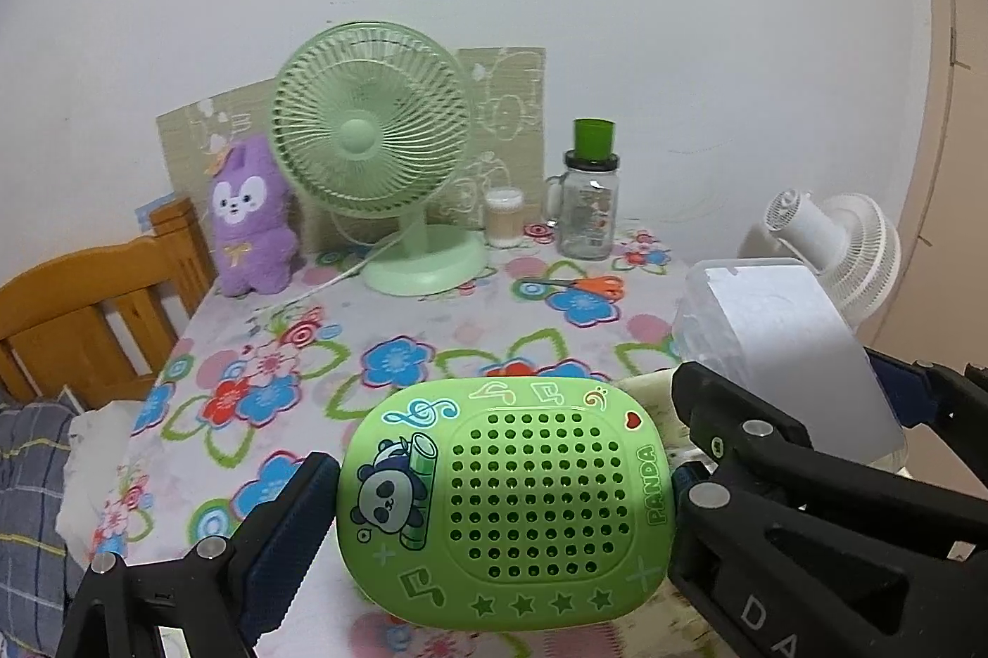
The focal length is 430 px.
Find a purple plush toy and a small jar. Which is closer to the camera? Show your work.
Purple plush toy: at (250, 192), depth ≈ 48.4 cm
Small jar: at (500, 202), depth ≈ 57.5 cm
Comparison: 48.4 < 57.5
Answer: purple plush toy
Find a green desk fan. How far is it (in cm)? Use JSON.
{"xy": [371, 112], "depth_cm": 34.5}
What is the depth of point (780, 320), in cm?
11.2
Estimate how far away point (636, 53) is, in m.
0.537
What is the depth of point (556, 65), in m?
0.538
